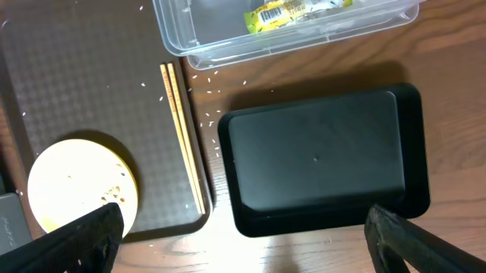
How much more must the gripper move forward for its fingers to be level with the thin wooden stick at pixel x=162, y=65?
30.8 cm
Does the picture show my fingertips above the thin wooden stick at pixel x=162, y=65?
no
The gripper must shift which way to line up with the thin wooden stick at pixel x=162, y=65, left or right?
left
